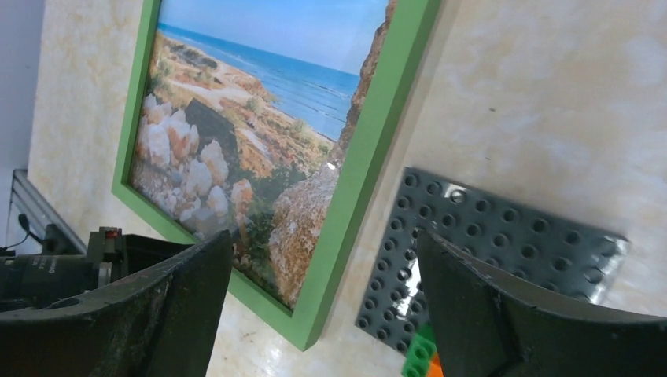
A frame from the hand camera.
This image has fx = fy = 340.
Please estimate the fingertips' distance from the small grey studded baseplate @ [559, 253]. Roughly is fine.
The fingertips are 139 mm from the small grey studded baseplate @ [559, 253].
